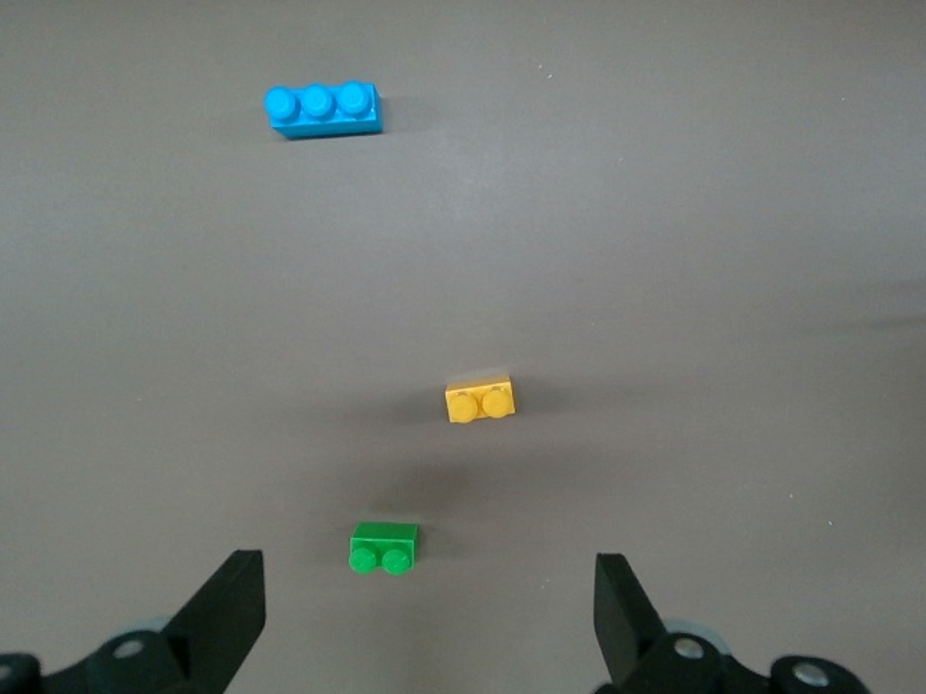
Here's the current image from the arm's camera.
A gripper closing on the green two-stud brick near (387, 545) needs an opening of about 6.4 cm.
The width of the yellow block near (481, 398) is 3.4 cm.
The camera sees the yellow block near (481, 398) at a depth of 52.2 cm.
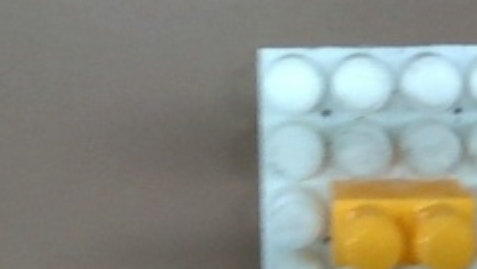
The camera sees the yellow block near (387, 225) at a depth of 33.0 cm.
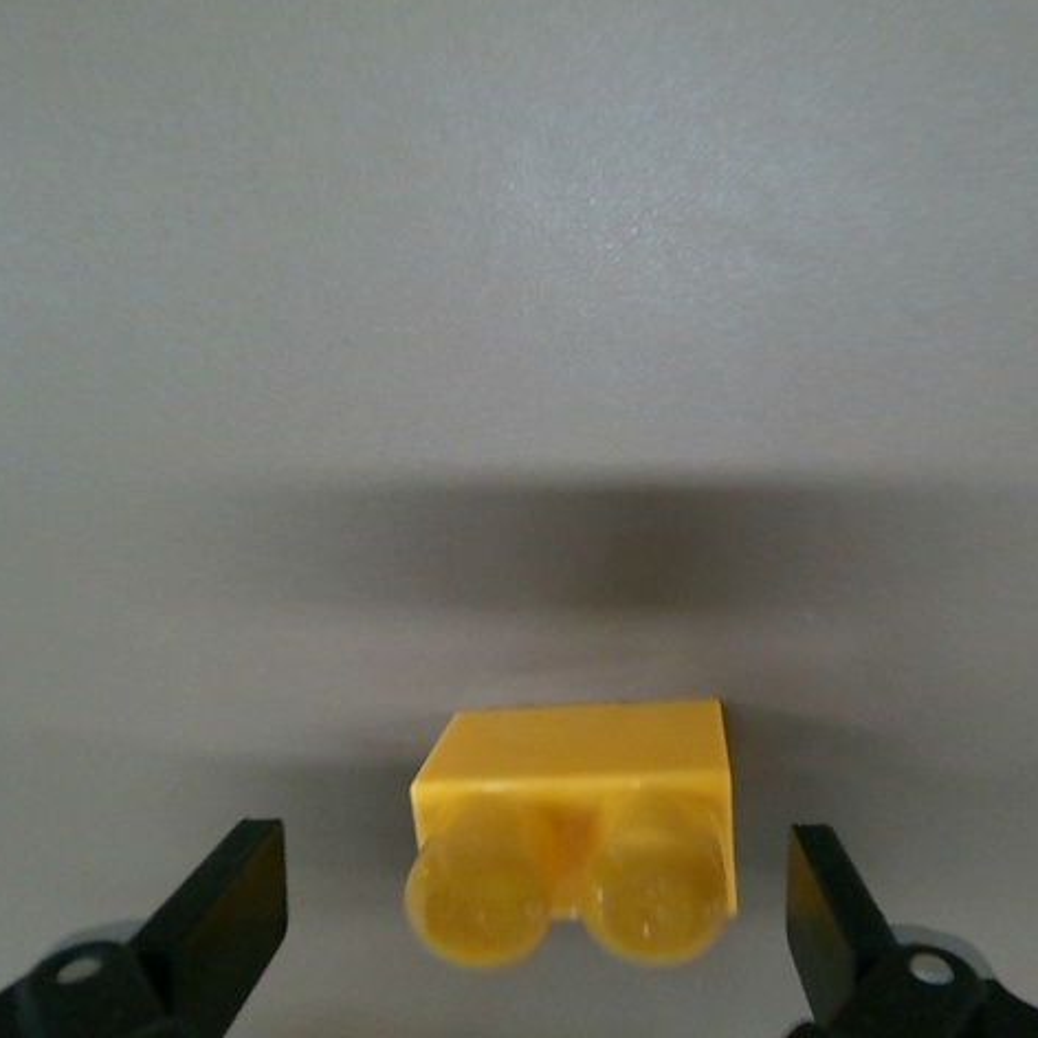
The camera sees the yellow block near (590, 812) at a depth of 16.0 cm.
